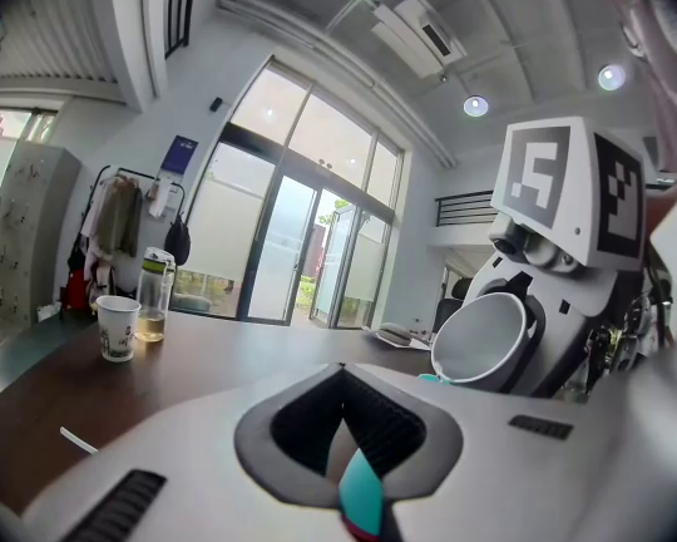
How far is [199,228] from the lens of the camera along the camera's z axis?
2.076 m

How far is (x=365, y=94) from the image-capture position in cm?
285.1

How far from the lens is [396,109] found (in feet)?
9.928

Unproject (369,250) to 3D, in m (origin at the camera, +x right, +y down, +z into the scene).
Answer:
(0.601, -0.405, 3.650)

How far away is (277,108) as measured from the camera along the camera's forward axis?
239.1 centimetres

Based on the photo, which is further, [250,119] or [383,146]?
[383,146]

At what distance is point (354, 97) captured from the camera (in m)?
2.833

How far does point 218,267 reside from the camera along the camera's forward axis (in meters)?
2.264

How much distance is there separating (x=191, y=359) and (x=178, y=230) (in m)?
1.816

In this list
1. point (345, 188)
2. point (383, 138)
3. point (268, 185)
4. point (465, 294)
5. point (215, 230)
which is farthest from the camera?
point (383, 138)

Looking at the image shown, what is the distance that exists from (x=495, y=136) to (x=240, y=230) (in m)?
5.768

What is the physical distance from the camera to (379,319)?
3639 millimetres

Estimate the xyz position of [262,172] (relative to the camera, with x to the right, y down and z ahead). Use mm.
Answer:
(-1100, -1430, 2450)

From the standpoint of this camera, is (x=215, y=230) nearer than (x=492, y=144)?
Yes

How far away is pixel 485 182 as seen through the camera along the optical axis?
341.5 cm

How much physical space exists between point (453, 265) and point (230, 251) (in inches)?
227.28

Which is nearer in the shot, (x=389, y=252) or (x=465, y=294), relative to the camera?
(x=465, y=294)

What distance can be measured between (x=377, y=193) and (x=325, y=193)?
1222mm

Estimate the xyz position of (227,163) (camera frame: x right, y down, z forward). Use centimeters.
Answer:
(-151.7, -146.7, 216.0)

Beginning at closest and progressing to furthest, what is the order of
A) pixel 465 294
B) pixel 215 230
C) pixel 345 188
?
pixel 465 294 < pixel 215 230 < pixel 345 188

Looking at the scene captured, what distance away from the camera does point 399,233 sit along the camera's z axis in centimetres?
368.4

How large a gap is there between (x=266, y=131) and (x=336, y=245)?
2251 millimetres

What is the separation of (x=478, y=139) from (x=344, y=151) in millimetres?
3493
